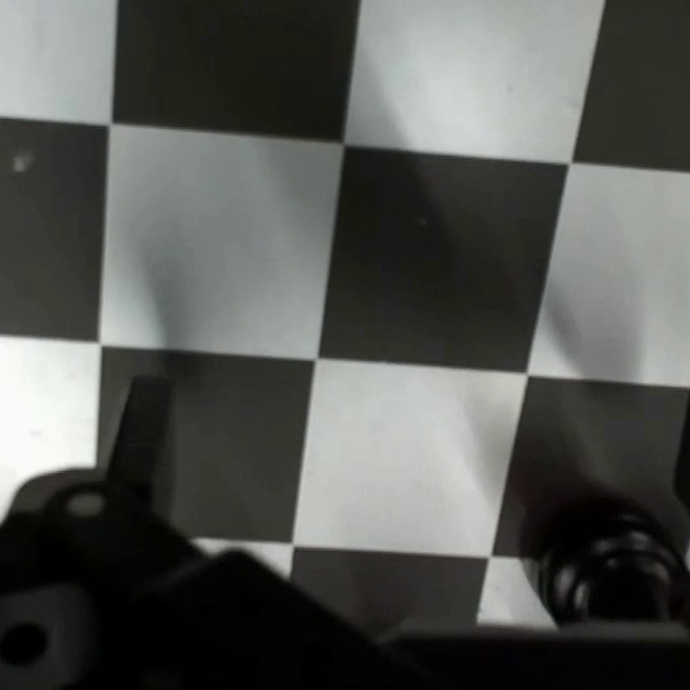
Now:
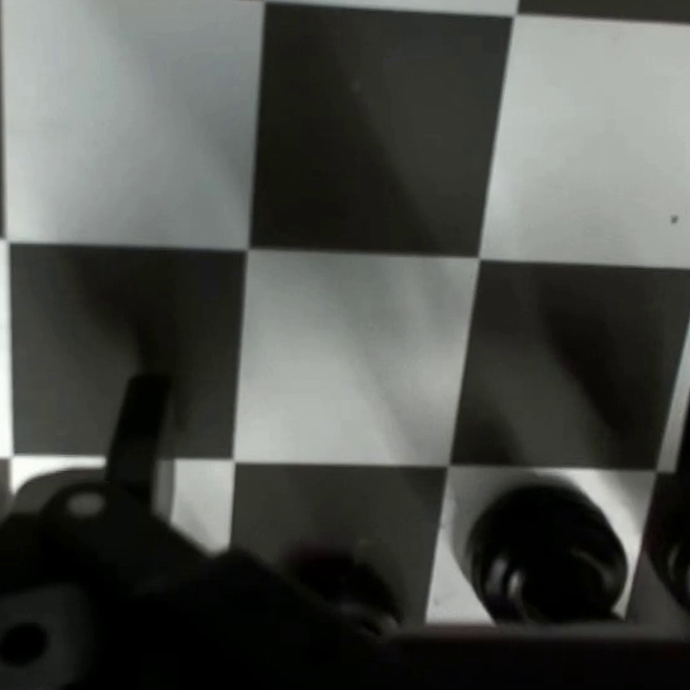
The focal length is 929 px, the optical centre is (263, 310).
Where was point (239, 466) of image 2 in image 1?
[298, 549]
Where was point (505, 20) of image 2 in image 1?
[561, 167]
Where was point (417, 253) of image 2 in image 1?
[470, 368]
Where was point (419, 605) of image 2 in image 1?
hidden
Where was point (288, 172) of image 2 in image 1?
[356, 293]
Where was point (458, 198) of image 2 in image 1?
[511, 320]
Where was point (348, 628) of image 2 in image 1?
on the gripper
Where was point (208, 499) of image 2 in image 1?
hidden
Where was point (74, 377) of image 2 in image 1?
hidden
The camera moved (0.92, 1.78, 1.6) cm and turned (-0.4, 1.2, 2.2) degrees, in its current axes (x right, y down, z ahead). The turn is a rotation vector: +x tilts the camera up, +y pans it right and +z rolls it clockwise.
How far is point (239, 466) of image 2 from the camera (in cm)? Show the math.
Same point in image 1: (298, 549)
Lens distortion: small
Corrected for the turn = (298, 549) rotated by (0.4, -1.2, -2.2) degrees = (287, 541)
Disparity in y = 541 - 466 = 75 px
Pixels from centre = 541 - 310 = 231 px
Depth = (focal length * move down - pixels from centre * move ahead) / disparity = (929 * 1.78 - 231 * 1.6) / 75 = (1653.62 - 369.6) / 75 = 1284.02 / 75 = 17.1 cm
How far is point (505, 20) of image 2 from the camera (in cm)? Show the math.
Same point in image 1: (561, 167)
Lens distortion: small
Corrected for the turn = (561, 167) rotated by (0.4, -1.2, -2.2) degrees = (534, 150)
Disparity in y = 150 - 20 = 130 px
Pixels from centre = 150 - 310 = -160 px
Depth = (focal length * move down - pixels from centre * move ahead) / disparity = (929 * 1.78 - (-160) * 1.6) / 130 = (1653.62 - (-256)) / 130 = 1909.62 / 130 = 14.7 cm
